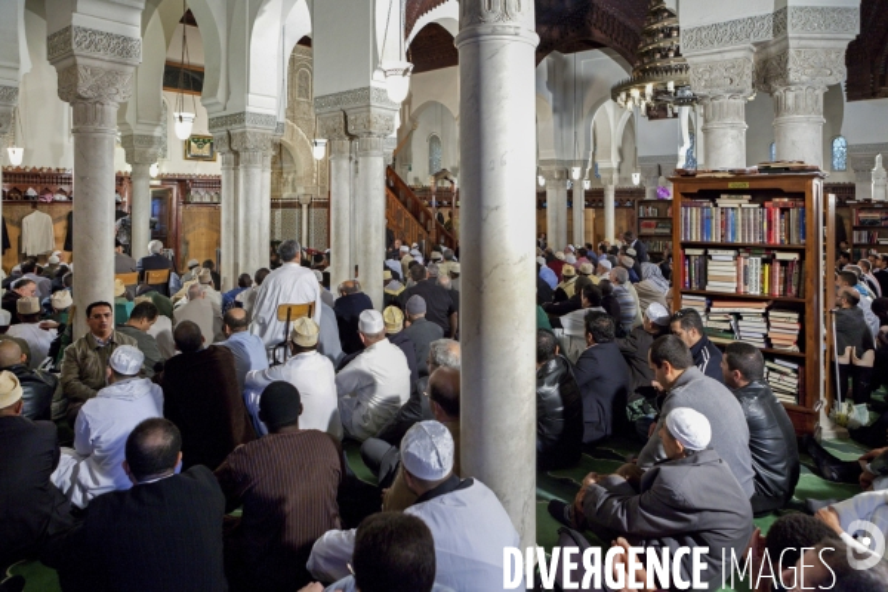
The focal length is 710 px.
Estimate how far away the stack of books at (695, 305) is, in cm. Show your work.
Endpoints: (680, 306), (708, 306)
Real size: about 20.3 cm
Size in pixels = 708 - 680 = 28 px
Distance from the camera = focal length * real size / size in pixels = 710 * 20.3 / 28 = 514.8 cm
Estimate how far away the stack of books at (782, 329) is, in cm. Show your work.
Endpoints: (784, 309), (784, 350)
Real size: about 28.4 cm
Size in pixels = 350 - 309 = 41 px
Distance from the camera = focal length * real size / size in pixels = 710 * 28.4 / 41 = 491.8 cm
